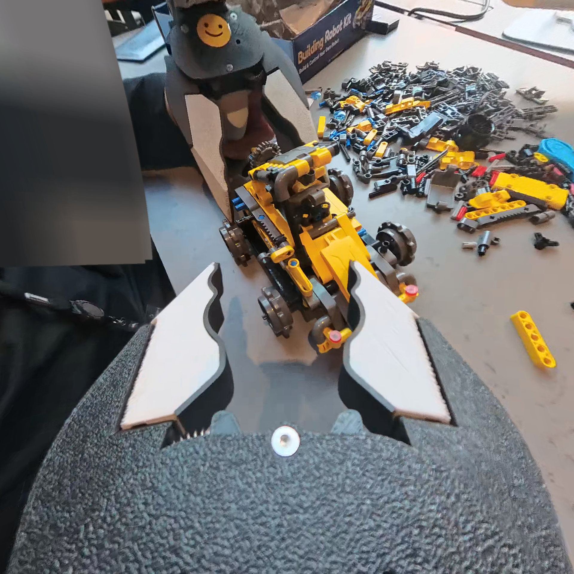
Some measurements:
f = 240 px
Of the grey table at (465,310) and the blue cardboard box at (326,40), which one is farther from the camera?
the blue cardboard box
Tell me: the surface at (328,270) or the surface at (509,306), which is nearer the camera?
the surface at (328,270)
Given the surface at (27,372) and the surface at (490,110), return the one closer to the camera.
the surface at (27,372)
